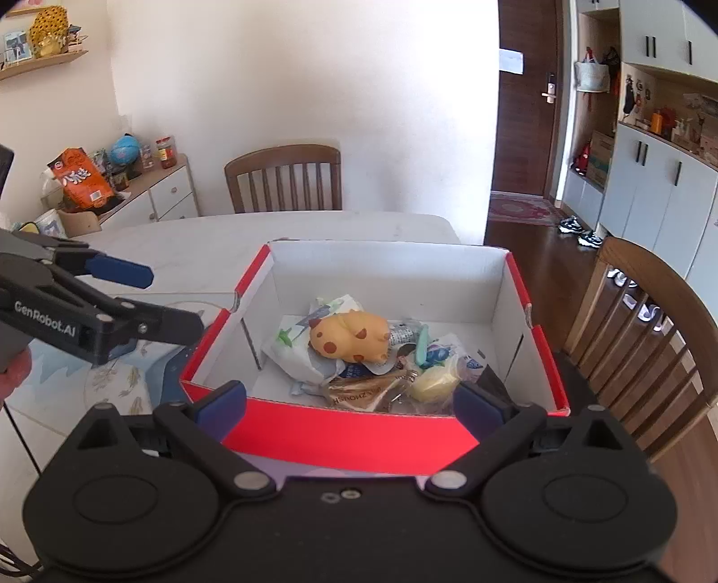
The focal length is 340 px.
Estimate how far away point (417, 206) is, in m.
1.314
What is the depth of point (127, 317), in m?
0.129
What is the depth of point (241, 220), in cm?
69.4
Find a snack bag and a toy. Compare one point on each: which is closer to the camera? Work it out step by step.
Snack bag: at (80, 179), depth ≈ 71.4 cm
Toy: at (352, 337), depth ≈ 29.8 cm
Compare the depths: 29.8 < 71.4
Closer to the camera: toy
